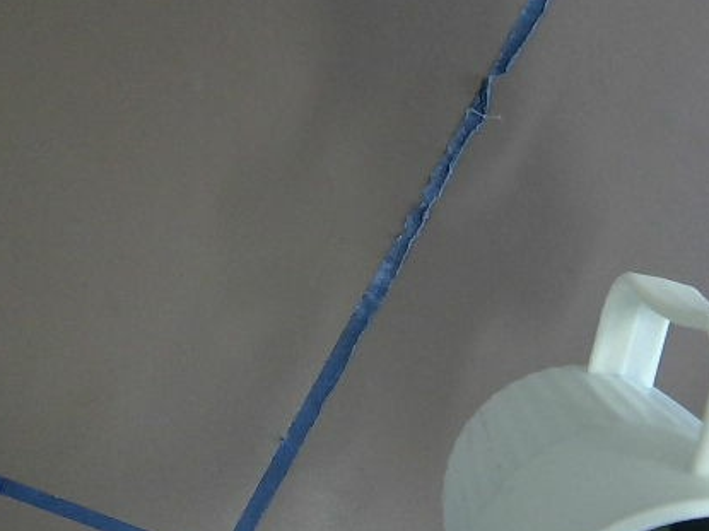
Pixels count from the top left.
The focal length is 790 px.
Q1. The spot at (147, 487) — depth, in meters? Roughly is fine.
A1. Estimated at 0.41 m.

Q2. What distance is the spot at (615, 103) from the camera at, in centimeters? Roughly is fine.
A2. I'd estimate 35 cm.

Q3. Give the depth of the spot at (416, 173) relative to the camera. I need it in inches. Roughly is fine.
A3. Depth: 14 in.

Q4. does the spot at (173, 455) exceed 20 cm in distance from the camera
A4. yes

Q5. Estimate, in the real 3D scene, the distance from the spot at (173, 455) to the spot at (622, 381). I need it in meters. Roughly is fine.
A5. It's about 0.27 m.

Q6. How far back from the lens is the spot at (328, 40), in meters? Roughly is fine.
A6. 0.34 m from the camera.

